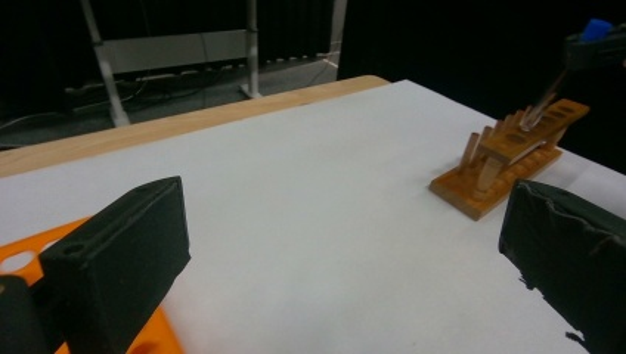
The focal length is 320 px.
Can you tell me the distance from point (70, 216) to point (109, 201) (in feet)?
0.117

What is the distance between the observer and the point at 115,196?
0.337 meters

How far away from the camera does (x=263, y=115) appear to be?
0.511m

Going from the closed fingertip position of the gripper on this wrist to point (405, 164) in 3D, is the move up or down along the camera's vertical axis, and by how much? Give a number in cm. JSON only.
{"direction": "up", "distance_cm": 2.6}

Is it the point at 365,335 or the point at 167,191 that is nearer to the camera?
the point at 167,191

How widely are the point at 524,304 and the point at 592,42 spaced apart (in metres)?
0.239

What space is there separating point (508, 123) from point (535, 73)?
66.5 cm

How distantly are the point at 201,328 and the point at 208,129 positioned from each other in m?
0.298

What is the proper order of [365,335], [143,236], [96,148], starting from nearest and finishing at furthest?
[143,236] → [365,335] → [96,148]

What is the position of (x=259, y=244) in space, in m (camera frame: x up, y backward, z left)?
(-0.063, -0.306, 0.052)

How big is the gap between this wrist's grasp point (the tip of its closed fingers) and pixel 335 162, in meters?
0.314

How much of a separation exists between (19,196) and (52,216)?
2.00 inches

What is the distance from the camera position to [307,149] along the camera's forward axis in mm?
443

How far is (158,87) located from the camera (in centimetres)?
198.1

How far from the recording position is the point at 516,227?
0.263 ft

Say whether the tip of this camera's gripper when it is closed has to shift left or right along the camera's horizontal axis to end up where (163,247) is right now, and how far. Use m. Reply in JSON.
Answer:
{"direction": "left", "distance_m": 0.046}

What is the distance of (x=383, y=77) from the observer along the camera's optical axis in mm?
1430

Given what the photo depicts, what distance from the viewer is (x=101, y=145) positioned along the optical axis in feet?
1.430

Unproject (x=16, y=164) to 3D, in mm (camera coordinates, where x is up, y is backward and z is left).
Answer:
(16, -390, 363)

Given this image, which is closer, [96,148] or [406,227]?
[406,227]

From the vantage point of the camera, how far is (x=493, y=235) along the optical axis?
13.52 inches

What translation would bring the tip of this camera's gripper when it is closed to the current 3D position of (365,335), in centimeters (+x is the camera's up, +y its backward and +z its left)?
(-11.3, -13.1, -3.0)

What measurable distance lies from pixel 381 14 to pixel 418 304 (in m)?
1.334

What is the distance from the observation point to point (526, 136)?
347 mm

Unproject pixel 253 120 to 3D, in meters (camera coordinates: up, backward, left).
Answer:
(0.089, -0.497, 0.093)

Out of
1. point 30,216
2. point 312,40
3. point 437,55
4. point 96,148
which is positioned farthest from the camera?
point 312,40

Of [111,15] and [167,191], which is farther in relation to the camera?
[111,15]
